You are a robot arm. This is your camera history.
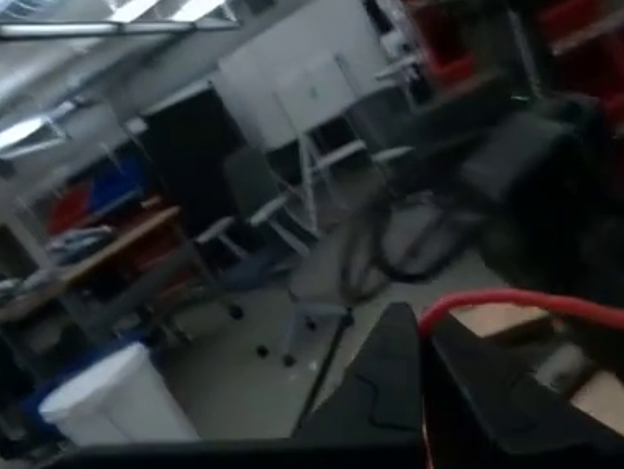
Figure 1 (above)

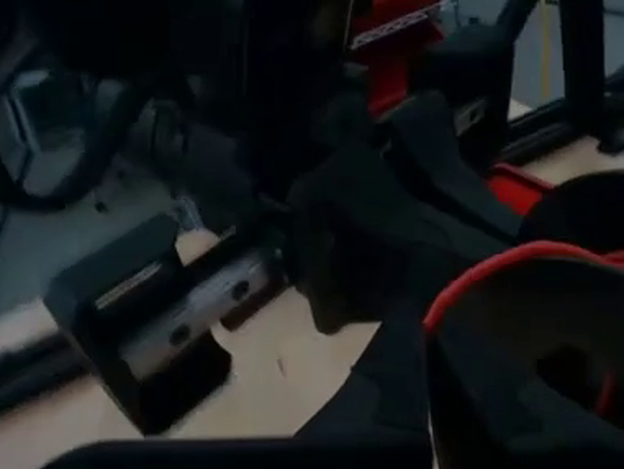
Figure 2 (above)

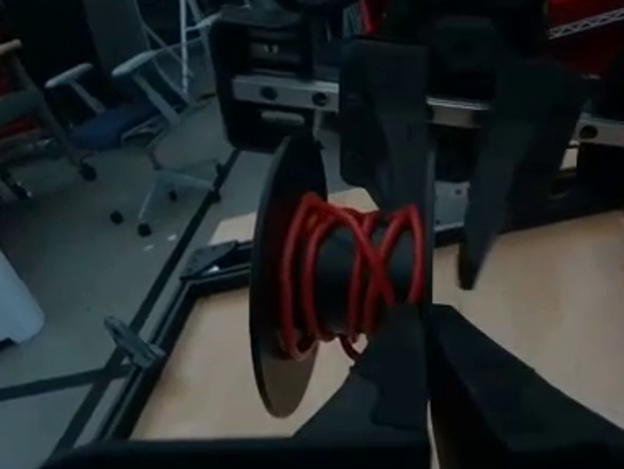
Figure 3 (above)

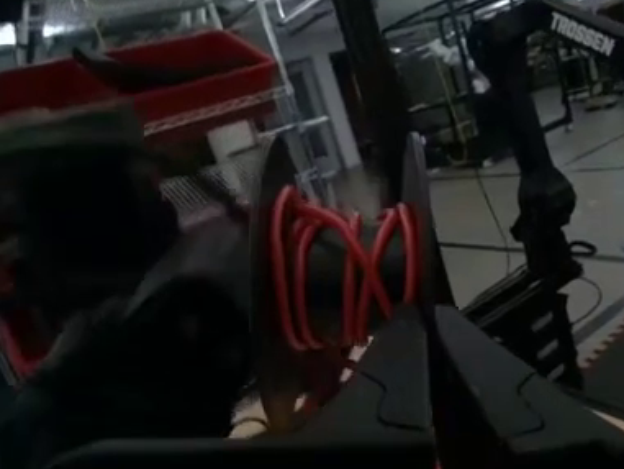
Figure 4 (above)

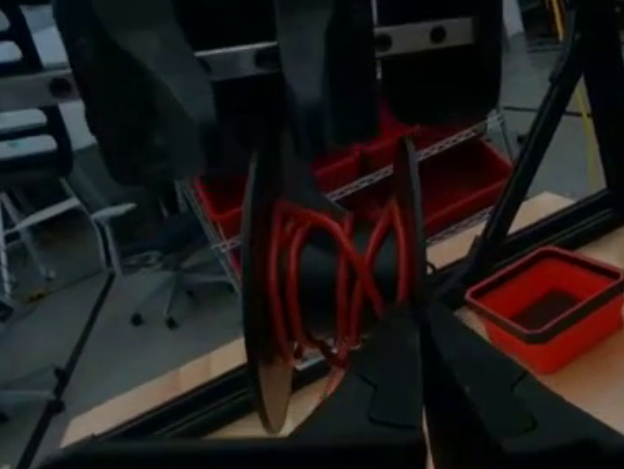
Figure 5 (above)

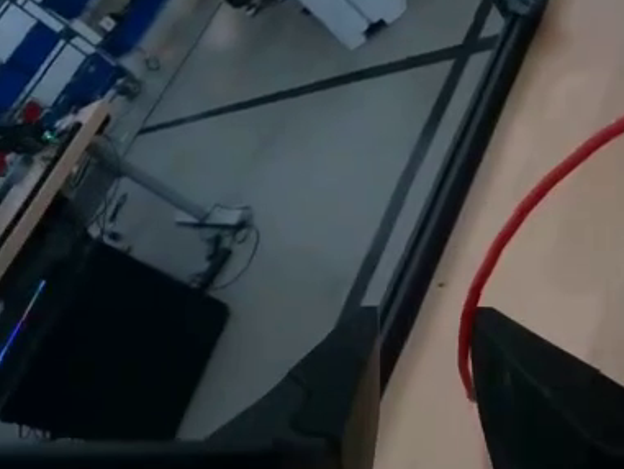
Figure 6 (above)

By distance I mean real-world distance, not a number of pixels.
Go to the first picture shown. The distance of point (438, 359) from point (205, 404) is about 10.4 ft.
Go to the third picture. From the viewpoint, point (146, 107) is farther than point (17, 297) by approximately 1.7 ft.
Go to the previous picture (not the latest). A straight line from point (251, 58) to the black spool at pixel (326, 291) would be 0.3 ft long.
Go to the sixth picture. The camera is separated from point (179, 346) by 6.5 ft.
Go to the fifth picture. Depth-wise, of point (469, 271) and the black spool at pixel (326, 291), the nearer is the black spool at pixel (326, 291).
